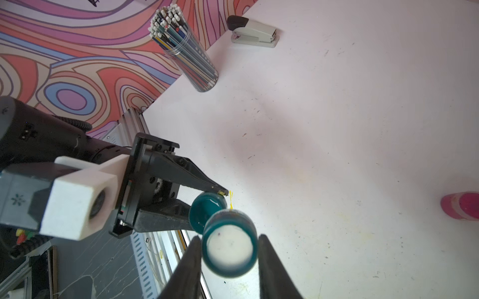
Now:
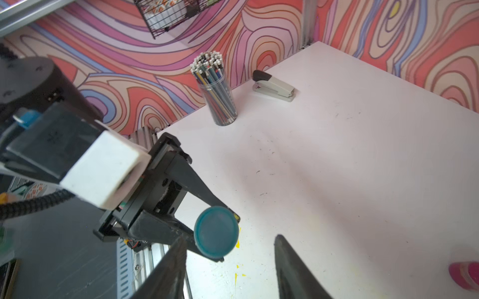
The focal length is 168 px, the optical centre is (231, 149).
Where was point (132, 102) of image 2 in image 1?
[108, 86]
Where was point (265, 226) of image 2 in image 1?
[255, 188]
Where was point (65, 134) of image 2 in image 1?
moved
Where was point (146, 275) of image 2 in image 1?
[156, 245]
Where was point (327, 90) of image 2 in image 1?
[315, 22]
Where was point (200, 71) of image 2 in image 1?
[158, 34]
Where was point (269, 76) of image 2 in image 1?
[246, 20]
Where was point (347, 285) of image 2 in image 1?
[335, 230]
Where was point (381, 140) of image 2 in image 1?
[377, 72]
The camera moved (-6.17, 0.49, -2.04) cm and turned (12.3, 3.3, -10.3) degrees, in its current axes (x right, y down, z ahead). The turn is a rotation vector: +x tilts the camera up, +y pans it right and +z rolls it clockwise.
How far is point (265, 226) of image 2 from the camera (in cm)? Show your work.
Match in image 1: (255, 188)
Lens distortion: small, but non-square pixels can throw off triangulation
Depth: about 35.4 cm
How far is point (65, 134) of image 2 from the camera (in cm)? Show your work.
Match in image 1: it moved, so can't triangulate
Depth: about 7.7 cm
